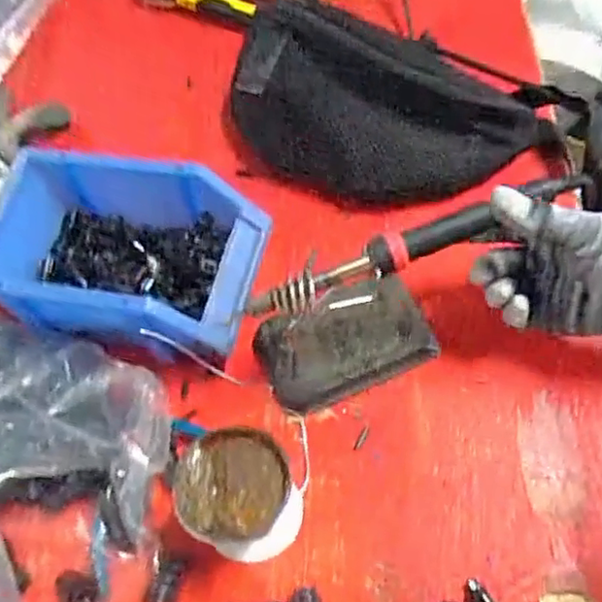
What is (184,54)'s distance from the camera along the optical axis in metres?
0.671

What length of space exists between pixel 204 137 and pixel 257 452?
13.76 inches

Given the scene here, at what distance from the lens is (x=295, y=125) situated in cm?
54.2

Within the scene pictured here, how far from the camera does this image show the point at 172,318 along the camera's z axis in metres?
0.433

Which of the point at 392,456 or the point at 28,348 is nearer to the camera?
the point at 392,456

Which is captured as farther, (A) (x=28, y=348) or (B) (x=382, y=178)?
(B) (x=382, y=178)

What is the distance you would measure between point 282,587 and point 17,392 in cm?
21.0

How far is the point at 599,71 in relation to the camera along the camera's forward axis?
3.746ft

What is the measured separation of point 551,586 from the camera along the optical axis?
0.354 m

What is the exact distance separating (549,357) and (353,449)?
15.7cm

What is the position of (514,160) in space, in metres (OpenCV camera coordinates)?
(0.179, -0.113, 0.529)

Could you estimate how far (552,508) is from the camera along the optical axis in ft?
1.244

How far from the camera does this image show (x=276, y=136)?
554 mm

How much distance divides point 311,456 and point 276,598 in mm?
97

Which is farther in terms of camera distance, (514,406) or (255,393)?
(255,393)

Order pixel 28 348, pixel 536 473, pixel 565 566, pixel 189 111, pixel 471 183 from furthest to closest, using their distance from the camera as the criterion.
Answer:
pixel 189 111 > pixel 471 183 > pixel 28 348 > pixel 536 473 > pixel 565 566

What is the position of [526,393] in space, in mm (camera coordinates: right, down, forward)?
(160, 66, 422)

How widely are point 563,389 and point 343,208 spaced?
238mm

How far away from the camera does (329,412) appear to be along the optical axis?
1.433ft

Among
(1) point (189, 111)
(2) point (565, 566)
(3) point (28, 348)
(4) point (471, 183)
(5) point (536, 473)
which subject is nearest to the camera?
(2) point (565, 566)

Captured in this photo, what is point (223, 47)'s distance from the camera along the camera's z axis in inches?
26.10

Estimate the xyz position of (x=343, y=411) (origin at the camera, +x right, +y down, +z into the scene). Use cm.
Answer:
(3.0, 7.9, 43.5)

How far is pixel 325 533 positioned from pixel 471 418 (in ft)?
0.423
